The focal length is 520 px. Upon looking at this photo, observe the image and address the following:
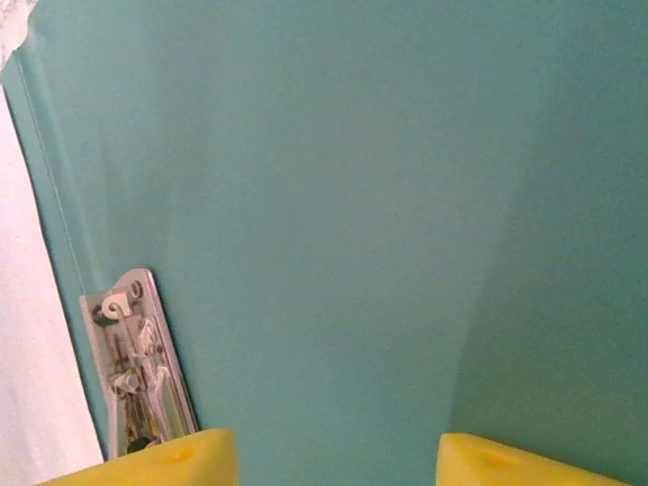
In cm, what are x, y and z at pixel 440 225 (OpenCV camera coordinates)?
(1.9, -0.3, 8.6)

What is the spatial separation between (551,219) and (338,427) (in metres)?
0.063

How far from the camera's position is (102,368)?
161mm

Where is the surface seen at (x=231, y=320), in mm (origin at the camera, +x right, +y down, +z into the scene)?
(-23, 20, 130)

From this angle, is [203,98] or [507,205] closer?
[507,205]

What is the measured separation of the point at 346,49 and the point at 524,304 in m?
0.055

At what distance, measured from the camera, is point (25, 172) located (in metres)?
0.222

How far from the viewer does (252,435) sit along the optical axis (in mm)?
131

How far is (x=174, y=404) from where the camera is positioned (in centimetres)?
14.6

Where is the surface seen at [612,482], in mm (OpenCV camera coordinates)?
(40, 33, 69)

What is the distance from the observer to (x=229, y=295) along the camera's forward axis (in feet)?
0.425

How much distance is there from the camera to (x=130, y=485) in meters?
0.070

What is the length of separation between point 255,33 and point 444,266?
6.4cm

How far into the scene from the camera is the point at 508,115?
2.97 inches

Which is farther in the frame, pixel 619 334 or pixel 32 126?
pixel 32 126

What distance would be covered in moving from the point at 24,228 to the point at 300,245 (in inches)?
7.06

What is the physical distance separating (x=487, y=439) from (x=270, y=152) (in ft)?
0.232

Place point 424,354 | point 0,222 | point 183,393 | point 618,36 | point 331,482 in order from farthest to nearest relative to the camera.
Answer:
1. point 0,222
2. point 183,393
3. point 331,482
4. point 424,354
5. point 618,36

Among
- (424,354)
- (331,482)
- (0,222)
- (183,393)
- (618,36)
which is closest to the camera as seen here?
(618,36)

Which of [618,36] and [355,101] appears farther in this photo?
[355,101]

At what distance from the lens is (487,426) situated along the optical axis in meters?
0.084

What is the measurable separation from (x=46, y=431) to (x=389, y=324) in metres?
0.230

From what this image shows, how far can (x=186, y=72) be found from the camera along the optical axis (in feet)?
0.426
